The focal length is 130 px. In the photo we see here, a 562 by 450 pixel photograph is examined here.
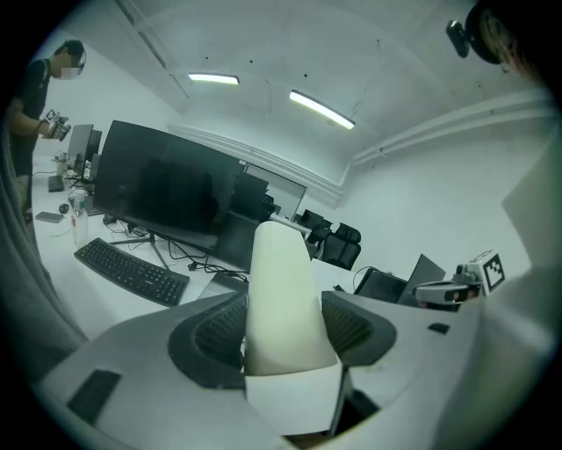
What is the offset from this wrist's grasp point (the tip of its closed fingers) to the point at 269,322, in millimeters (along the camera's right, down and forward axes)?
(-19, 28, -15)

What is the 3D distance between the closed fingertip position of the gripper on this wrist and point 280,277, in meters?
0.01

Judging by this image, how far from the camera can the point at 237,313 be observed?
0.312ft

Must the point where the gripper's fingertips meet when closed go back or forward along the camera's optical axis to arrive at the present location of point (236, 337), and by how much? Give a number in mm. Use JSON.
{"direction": "back", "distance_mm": 19}

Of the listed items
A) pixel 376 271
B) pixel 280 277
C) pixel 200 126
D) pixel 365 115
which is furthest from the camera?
pixel 200 126

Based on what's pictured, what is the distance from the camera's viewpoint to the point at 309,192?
356.9 cm

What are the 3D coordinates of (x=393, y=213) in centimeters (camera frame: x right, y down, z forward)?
(169.8, -18.3, 166.3)

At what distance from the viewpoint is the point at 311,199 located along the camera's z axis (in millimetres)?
3596

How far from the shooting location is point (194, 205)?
1.383 ft

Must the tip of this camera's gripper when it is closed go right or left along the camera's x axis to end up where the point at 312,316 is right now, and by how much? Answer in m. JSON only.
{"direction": "right", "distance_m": 0.018}

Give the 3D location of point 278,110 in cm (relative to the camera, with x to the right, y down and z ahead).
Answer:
(-9.0, -287.0, 268.8)

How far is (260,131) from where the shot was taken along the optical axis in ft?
9.68

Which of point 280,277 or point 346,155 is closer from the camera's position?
point 280,277

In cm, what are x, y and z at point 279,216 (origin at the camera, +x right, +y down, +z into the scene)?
(-7.3, -22.5, 350.5)

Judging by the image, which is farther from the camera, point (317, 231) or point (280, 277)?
point (317, 231)

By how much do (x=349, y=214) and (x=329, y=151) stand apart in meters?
1.67

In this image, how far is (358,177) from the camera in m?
3.03

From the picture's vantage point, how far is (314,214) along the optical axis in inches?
132.77

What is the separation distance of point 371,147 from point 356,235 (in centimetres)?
204.6

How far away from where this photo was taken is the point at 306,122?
9.394 feet

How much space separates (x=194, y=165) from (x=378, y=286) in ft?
3.63

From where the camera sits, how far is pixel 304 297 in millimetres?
108

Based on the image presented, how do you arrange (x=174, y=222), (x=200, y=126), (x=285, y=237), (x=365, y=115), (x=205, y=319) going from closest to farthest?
(x=205, y=319) < (x=285, y=237) < (x=174, y=222) < (x=365, y=115) < (x=200, y=126)

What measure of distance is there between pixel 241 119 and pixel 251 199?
3.54 meters

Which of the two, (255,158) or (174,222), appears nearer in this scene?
(174,222)

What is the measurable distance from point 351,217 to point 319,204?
3.558 ft
